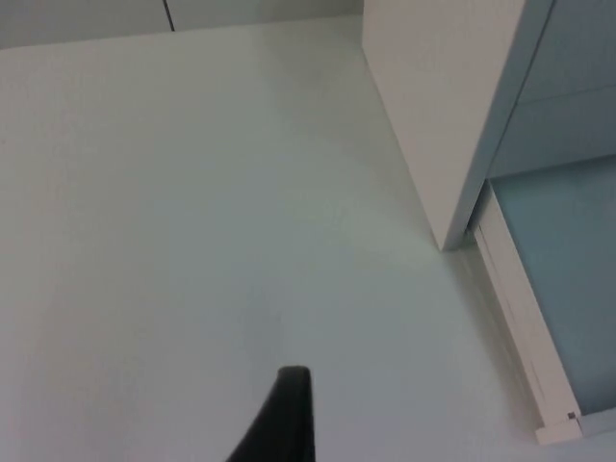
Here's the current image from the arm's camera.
is the spot at (500, 256) behind the spot at (565, 104) depth-wise
True or false?
True

The spot at (323, 24) and the cabinet near (433, 107): which is further from the camera?
spot at (323, 24)

What's the camera's distance to the spot at (106, 258) (centimeters)? Digits only.
50.9

Does the spot at (492, 38) sit beyond the 20 cm mark from the camera? True or false?
True

Tell me which of the spot at (169, 153) and the spot at (57, 389) is more distant from the lens.
spot at (169, 153)

